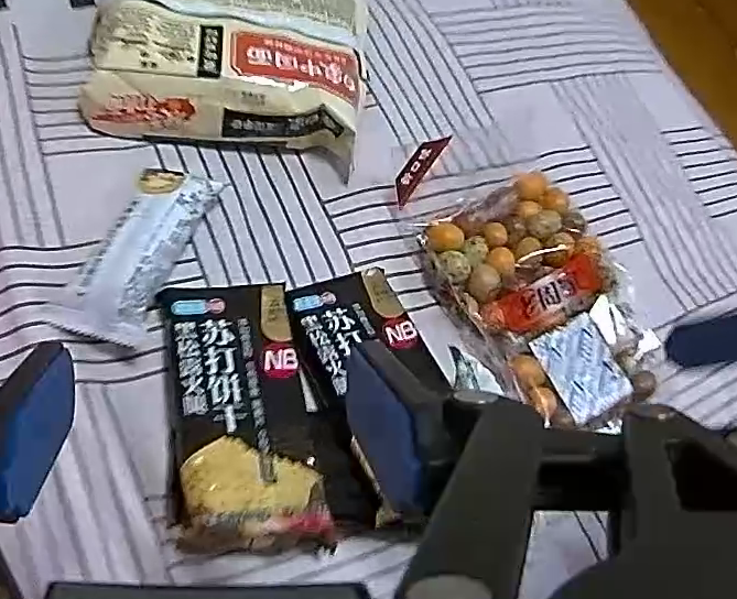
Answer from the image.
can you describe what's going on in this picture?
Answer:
some packaged snacks are laid out on a pale cloth with dark stripes. there are black cracker packets, a clear bag of round coated snacks, a whitish wrapper and a big beige packet at the back. parts of a dark gripper with blue pads show in the foreground.
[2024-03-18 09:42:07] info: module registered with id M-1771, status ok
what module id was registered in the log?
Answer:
the module id is M-1771.
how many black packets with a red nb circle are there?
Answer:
there are two of them.
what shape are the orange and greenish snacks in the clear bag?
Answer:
they're round, like little balls.
Nearer to camera: the surface at (161, 195), or the small red wrapper seen at (421, 166)? Reply in plain English.
Answer:
The surface at (161, 195), I think.
